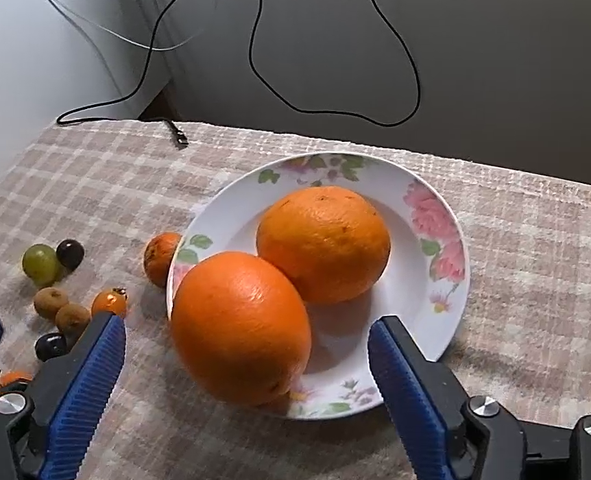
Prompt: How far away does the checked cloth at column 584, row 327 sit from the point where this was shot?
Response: 21.6 centimetres

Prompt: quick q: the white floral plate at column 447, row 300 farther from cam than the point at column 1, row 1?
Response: No

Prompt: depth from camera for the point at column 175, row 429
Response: 22.9 centimetres

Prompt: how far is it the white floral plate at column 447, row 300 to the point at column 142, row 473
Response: 20.0 centimetres

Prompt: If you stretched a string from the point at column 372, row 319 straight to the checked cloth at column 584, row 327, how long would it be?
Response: 14.0 centimetres

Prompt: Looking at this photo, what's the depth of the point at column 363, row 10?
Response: 49.1 centimetres

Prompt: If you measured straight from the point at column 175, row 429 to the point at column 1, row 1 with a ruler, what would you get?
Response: 52.5 centimetres

